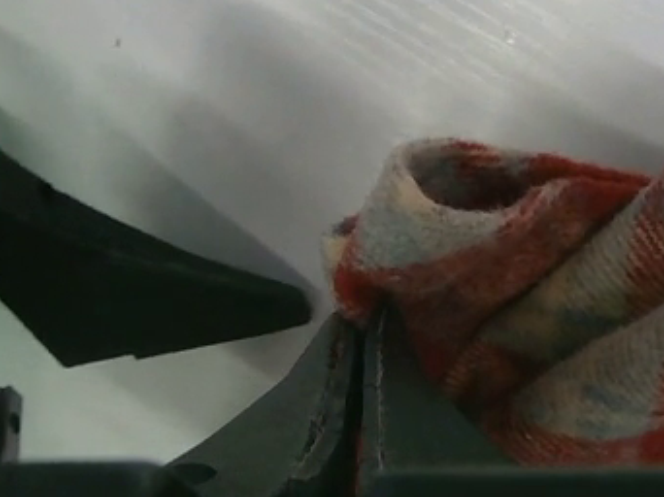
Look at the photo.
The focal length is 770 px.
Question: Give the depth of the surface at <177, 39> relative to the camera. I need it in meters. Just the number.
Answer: 0.22

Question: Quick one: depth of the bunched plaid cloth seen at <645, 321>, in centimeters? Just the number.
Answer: 14

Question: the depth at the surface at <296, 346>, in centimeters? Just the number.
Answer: 25

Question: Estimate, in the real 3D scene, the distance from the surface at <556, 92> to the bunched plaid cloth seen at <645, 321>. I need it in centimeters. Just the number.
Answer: 7

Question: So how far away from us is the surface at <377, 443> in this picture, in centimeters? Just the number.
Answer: 8

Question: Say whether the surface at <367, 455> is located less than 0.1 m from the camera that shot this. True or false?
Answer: true

